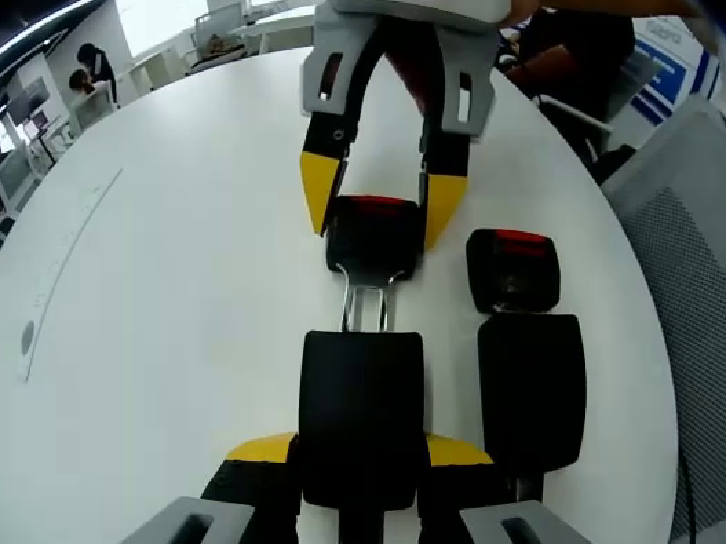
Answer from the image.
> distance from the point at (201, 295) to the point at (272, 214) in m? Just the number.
0.07
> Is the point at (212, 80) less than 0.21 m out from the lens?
No
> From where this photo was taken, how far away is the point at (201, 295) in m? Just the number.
0.16
